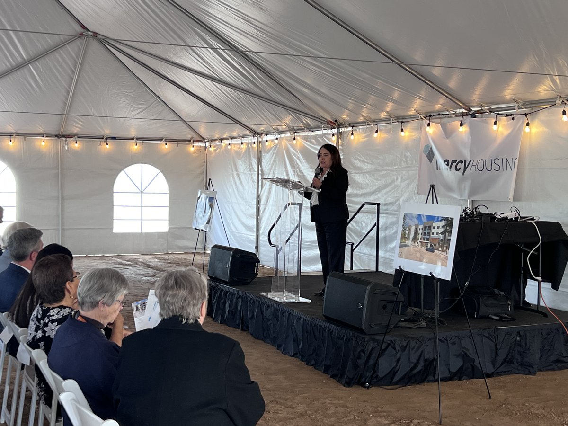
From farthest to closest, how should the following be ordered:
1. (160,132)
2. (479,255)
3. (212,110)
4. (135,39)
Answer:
(160,132) → (212,110) → (135,39) → (479,255)

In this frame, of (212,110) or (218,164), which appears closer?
(212,110)

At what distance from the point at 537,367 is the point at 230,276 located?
3.04 metres

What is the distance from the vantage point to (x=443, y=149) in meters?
6.49

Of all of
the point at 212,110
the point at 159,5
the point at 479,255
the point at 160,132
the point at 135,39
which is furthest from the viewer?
the point at 160,132

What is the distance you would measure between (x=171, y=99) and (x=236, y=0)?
4.69 metres

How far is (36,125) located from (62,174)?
120cm

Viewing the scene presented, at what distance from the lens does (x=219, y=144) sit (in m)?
11.9

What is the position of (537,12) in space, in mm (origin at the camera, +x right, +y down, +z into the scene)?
(1821, -1440, 3984)

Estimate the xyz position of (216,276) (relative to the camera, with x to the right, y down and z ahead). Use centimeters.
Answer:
(-76, 71, 621)

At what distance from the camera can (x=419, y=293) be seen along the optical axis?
490 centimetres

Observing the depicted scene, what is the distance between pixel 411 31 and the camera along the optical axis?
479 cm

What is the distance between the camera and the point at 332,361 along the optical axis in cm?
418

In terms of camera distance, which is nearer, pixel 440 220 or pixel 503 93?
pixel 440 220

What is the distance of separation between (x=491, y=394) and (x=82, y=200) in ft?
31.4

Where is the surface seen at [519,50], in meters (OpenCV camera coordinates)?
(1.93, -1.33, 4.55)

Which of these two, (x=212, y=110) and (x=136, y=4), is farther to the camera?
(x=212, y=110)

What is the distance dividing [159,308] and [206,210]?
7.58m

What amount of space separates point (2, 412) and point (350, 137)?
6.01m

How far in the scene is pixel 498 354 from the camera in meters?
4.27

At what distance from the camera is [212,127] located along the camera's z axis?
10.8m

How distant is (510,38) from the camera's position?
441 centimetres

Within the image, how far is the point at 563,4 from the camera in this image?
3.78 meters
